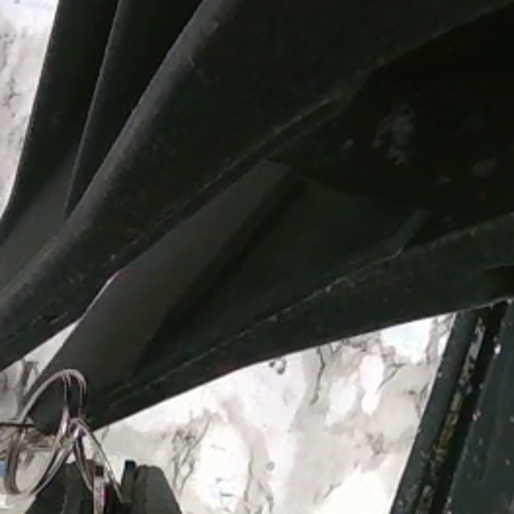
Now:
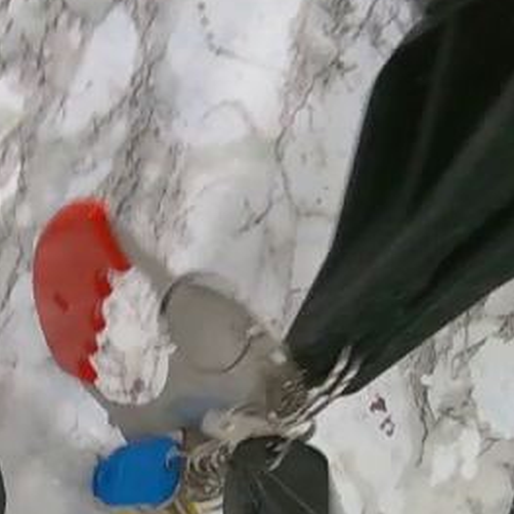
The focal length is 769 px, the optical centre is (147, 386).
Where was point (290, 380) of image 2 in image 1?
moved
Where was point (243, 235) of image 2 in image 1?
hidden
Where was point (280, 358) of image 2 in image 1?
moved
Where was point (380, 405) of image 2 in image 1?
hidden
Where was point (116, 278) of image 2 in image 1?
moved
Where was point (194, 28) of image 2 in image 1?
out of view
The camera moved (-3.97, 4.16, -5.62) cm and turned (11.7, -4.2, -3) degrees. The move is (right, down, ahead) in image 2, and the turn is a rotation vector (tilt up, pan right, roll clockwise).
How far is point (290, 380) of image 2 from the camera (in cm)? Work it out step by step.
Same point in image 1: it moved, so can't triangulate
Depth ≈ 17.7 cm
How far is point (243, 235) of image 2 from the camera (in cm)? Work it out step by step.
Same point in image 1: hidden, so can't triangulate
Depth ≈ 37.1 cm
